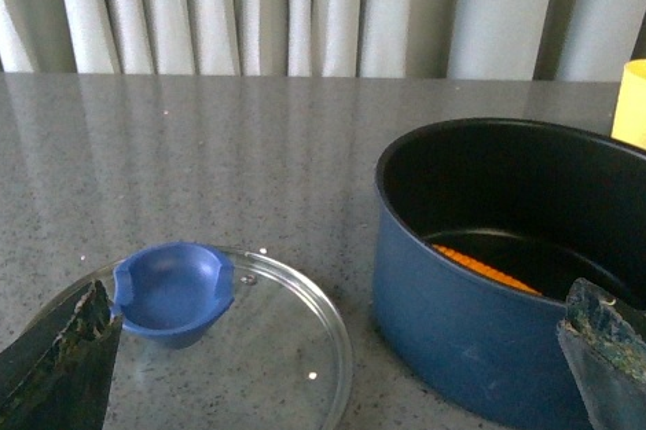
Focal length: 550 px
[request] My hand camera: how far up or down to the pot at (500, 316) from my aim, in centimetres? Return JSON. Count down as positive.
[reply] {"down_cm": 8.3}
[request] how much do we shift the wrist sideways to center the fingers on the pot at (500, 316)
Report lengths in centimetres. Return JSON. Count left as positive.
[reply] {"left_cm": -7.7}
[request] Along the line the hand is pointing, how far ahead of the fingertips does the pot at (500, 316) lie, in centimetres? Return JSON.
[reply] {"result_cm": 7.7}
